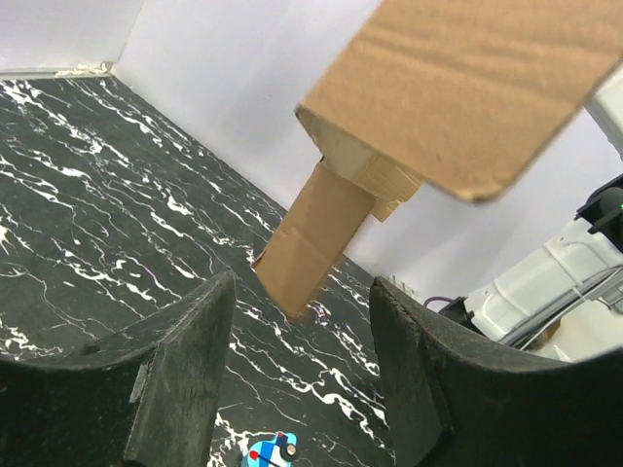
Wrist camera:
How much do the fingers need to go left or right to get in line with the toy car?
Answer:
0.024 metres left
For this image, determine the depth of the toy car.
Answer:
0.343 metres
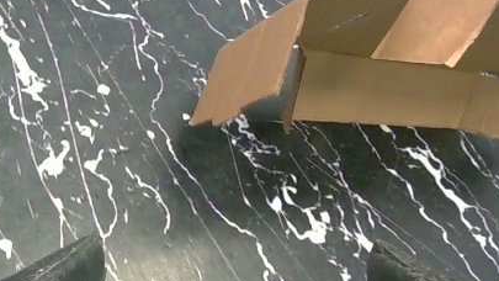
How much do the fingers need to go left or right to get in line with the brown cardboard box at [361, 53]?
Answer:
0.076 metres right
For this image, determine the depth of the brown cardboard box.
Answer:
0.296 metres
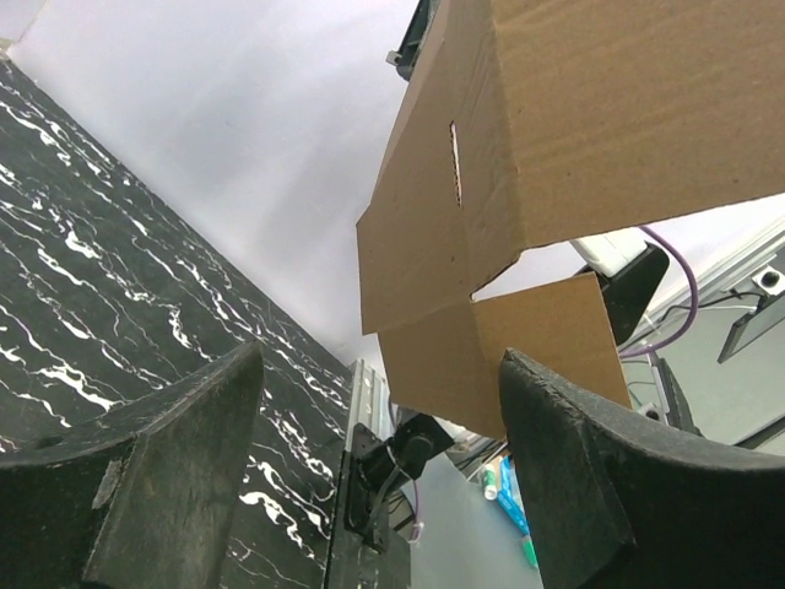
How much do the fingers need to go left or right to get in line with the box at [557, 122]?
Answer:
0.043 metres right
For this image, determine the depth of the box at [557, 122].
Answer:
0.115 metres
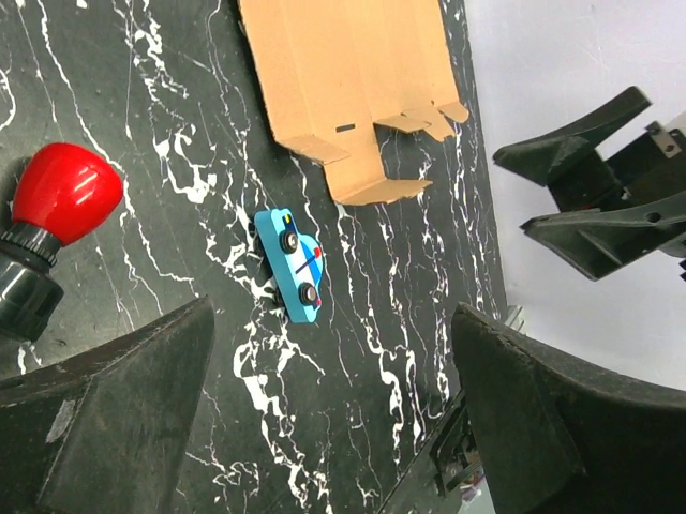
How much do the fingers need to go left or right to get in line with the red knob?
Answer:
0.102 metres left
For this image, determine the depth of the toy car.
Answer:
0.272 metres
